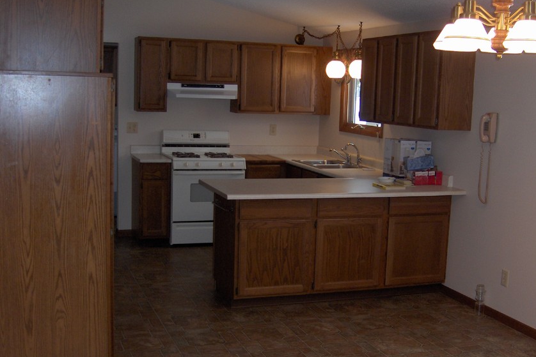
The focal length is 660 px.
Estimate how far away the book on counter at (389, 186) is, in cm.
494.5
